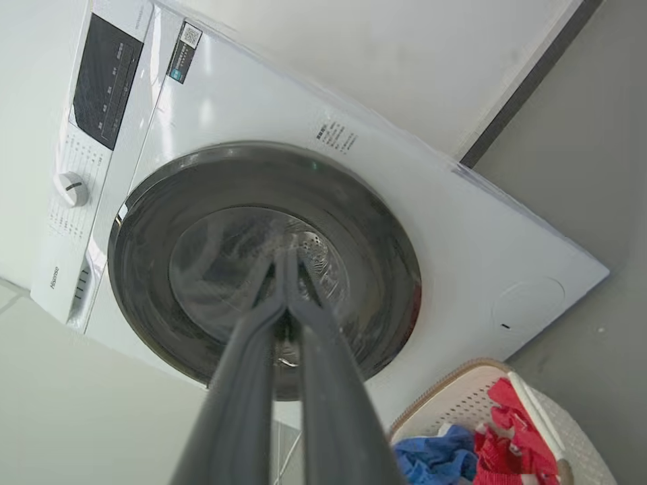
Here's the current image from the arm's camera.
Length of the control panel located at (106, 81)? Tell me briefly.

Maybe 148 mm.

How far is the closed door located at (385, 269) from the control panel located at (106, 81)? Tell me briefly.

Best guess: 452 mm.

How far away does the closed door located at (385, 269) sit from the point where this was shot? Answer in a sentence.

I'd say 467 mm.

